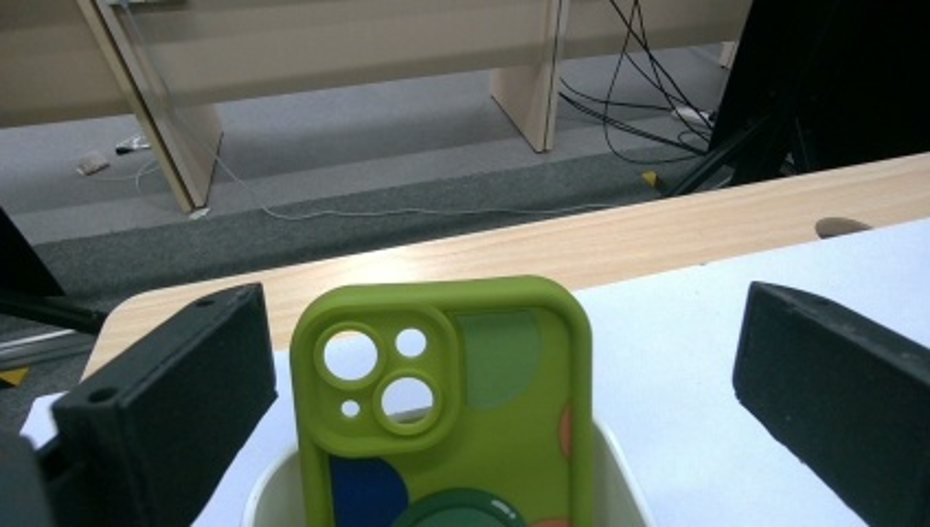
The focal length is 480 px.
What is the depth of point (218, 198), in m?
1.568
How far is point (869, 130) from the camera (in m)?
1.080
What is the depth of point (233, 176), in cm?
164.7
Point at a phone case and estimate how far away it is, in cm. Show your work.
Location: (444, 398)
Opposite edges: (295, 401), (588, 401)
Apparent size = 588 - 295 = 293 px
True size ≈ 7.4 cm
Distance = focal length · true size / apparent size = 480 · 7.4 / 293 = 12.1 cm
